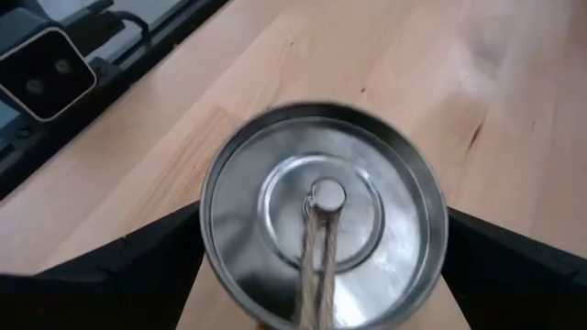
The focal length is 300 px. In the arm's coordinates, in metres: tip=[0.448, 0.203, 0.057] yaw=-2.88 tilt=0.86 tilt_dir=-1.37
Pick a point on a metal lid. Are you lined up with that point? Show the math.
Metal lid: pixel (326, 198)
Going straight down, the gripper lands at: (321, 214)
Gap right in the image ≈ -0.003 m
Gap up in the image ≈ -0.004 m
Image right, in the arm's axes = (cos(yaw), sin(yaw)) = (cos(-2.88), sin(-2.88)) = (-0.966, -0.259)
Image up, in the arm's axes = (-sin(yaw), cos(yaw)) = (0.259, -0.966)
Move = gap right × image right + gap up × image up = -0.003 × (-0.966, -0.259) + (-0.004) × (0.259, -0.966) = (0.002, 0.005) m
Goal = tip + move = (0.448, 0.203) + (0.002, 0.005) = (0.450, 0.208) m
Distance to move = √(0.002² + 0.005²) = 0.005 m
Lined up (within 0.02 m)? 0.005 < 0.02, so yes
